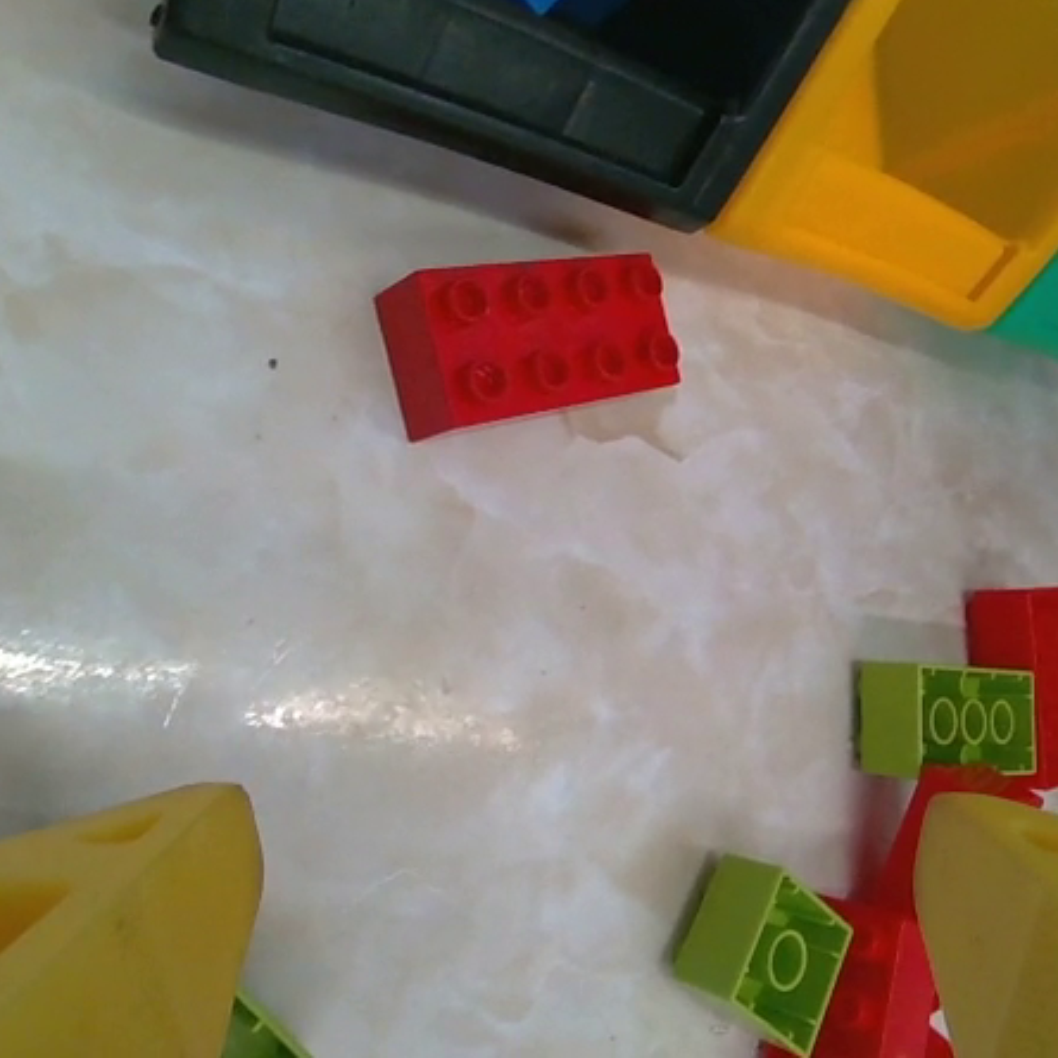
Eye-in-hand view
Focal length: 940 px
Measured from the camera, the glossy red brick seen at <488, 343> is 188mm away.
In reality, the glossy red brick seen at <488, 343> is 30mm wide.
Going straight from the lime green brick seen at <764, 949> to the glossy red brick seen at <488, 343> covers 151mm.
